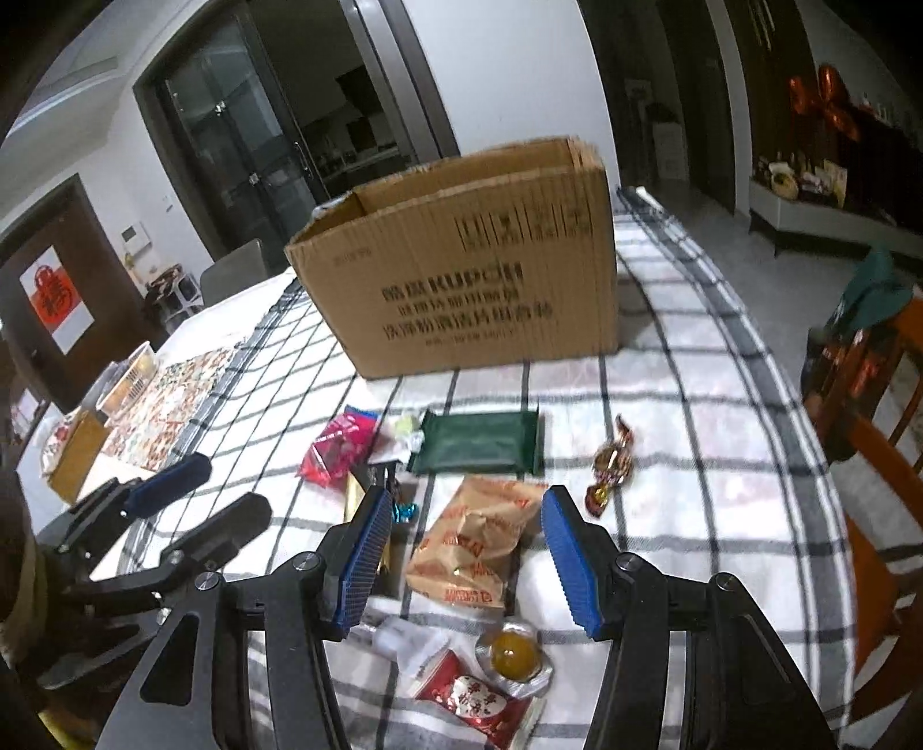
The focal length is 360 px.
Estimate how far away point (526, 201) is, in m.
0.181
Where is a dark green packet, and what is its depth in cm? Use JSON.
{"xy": [498, 441], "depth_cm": 23.0}
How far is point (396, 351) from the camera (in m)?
0.296
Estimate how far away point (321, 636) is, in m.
0.060
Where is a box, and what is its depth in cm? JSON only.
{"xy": [482, 259], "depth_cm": 21.6}
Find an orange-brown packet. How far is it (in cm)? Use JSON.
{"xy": [460, 561], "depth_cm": 15.5}
